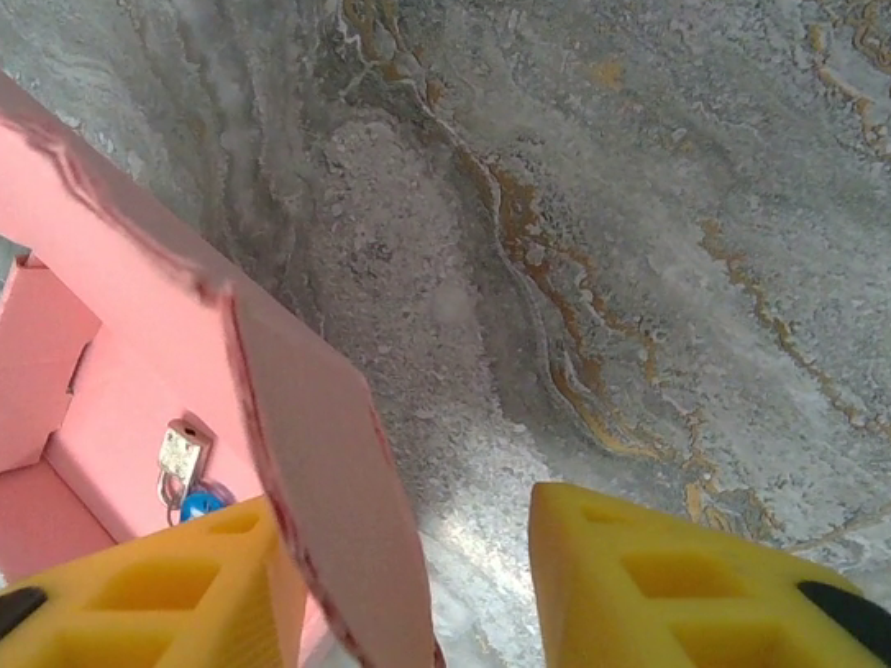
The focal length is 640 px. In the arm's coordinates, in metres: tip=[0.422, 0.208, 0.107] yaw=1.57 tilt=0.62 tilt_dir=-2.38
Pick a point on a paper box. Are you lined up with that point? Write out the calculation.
Paper box: at (79, 389)
Where the gripper would land if it went straight down: (563, 400)
Error right in the picture ≈ -0.196 m
Error up in the picture ≈ -0.009 m
Picture right, in the arm's axes = (cos(yaw), sin(yaw)) = (cos(1.57), sin(1.57)) = (0.001, 1.000)
Picture up, in the arm's axes = (-sin(yaw), cos(yaw)) = (-1.000, 0.001)
Move = error right × picture right + error up × picture up = -0.196 × (0.001, 1.000) + (-0.009) × (-1.000, 0.001) = (0.009, -0.196) m
New position = tip + move = (0.422, 0.208) + (0.009, -0.196) = (0.431, 0.012) m
Length of the move = √(0.009² + (-0.196)²) = 0.196 m
Lined up (within 0.02 m)? 0.196 ≥ 0.02, so no
